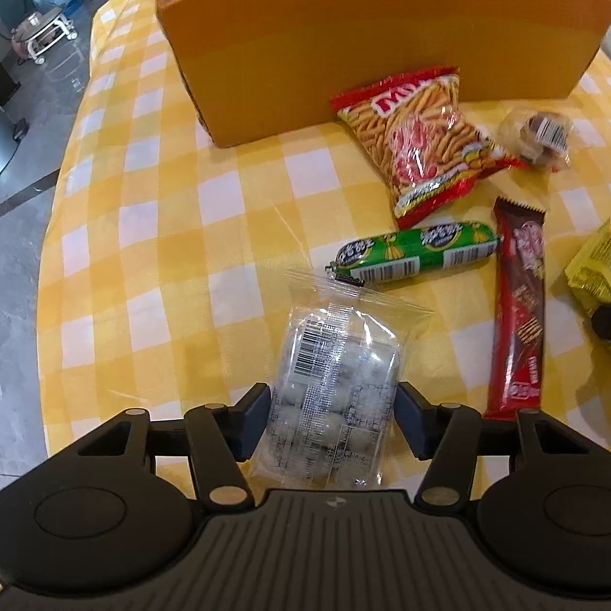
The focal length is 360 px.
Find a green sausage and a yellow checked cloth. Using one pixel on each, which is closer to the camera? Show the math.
Green sausage: pixel (405, 253), depth ≈ 16.9 cm
Yellow checked cloth: pixel (174, 238), depth ≈ 19.7 cm
Depths: 16.9 < 19.7
Closer: green sausage
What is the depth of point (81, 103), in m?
0.247
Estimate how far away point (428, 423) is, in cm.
10.7
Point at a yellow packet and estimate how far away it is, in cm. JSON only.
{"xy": [601, 275], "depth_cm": 16.1}
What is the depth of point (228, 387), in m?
0.174
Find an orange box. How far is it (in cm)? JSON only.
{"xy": [262, 52], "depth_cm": 15.0}
